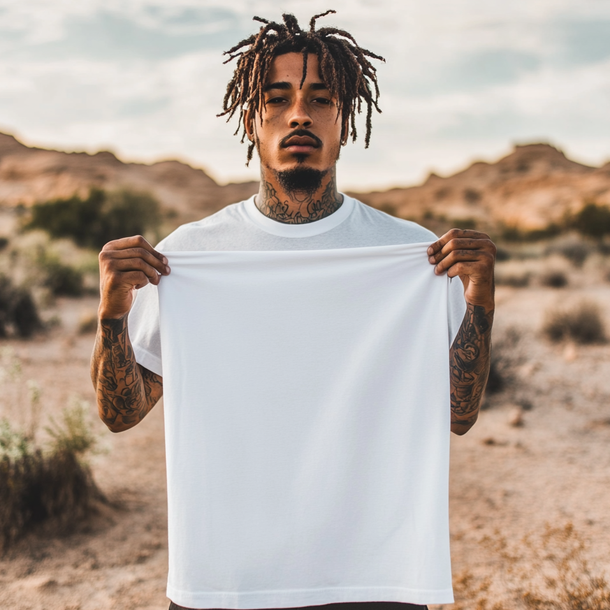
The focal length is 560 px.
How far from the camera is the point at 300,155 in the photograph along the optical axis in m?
2.02

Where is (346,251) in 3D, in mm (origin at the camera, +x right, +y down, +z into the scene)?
(139, -180, 1881)

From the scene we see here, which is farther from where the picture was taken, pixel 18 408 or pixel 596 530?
pixel 18 408

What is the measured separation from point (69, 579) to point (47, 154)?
3333 inches

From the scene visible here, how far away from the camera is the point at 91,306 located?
488 inches

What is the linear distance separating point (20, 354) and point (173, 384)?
7764mm

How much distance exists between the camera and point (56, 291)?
1313 centimetres

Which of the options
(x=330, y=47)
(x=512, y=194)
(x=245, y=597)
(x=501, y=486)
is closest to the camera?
(x=245, y=597)

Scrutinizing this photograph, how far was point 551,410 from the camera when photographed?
6.67m

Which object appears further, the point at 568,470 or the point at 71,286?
the point at 71,286

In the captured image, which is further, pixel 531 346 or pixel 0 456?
pixel 531 346

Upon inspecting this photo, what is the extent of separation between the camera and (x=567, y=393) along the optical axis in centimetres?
721

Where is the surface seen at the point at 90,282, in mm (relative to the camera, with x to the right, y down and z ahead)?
(-5464, -587, 14240)

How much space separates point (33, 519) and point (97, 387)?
9.40ft

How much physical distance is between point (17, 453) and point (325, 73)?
3.32m

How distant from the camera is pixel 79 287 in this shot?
1336cm

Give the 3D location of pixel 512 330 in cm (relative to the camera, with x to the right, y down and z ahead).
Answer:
(293, 36, 793)

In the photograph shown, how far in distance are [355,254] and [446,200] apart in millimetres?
78418

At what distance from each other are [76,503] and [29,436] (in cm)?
61

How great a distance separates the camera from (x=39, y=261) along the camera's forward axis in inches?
518

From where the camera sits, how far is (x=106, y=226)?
22127 millimetres

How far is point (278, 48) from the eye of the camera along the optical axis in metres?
2.11

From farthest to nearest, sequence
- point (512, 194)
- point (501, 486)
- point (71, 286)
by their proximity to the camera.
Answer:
1. point (512, 194)
2. point (71, 286)
3. point (501, 486)
